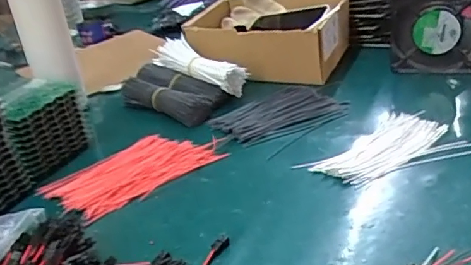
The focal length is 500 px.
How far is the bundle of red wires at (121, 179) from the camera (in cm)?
55.6
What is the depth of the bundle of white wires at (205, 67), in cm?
74.6
